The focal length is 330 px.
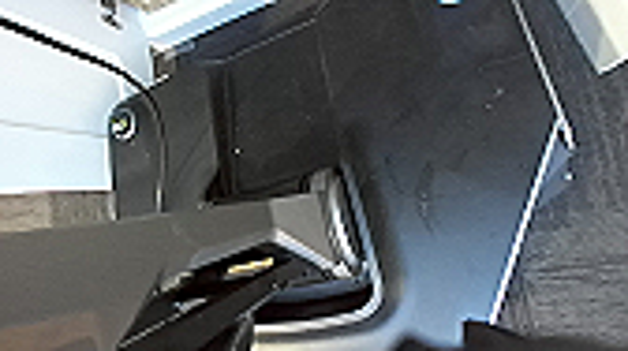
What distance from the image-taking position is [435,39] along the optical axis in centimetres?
40.2

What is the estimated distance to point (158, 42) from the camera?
0.842m

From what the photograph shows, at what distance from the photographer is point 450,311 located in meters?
0.360

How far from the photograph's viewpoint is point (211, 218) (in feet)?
0.630

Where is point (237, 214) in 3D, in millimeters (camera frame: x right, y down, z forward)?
(-45, 24, 218)

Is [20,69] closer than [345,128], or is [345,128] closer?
[345,128]

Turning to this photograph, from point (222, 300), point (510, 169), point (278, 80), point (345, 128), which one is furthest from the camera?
point (278, 80)

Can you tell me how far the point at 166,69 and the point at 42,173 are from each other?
18.02 inches

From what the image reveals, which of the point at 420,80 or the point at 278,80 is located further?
the point at 278,80

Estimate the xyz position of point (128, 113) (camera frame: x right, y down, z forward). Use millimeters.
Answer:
(-306, -112, 565)

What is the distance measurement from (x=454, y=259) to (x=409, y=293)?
64 mm

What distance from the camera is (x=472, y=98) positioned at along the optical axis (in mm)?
379

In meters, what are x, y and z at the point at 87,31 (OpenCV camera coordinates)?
(-0.445, -0.301, 0.664)

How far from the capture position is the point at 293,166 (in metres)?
0.478

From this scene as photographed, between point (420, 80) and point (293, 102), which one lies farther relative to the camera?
point (293, 102)

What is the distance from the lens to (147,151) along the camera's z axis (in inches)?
21.86

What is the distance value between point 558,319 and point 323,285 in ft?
1.526

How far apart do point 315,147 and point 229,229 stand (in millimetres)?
281

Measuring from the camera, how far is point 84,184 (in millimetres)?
600

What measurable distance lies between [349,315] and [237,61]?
443 mm

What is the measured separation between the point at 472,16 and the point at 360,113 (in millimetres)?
172

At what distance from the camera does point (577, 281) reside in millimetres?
575

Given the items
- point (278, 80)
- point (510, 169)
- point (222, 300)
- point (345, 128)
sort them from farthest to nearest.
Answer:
point (278, 80), point (345, 128), point (510, 169), point (222, 300)
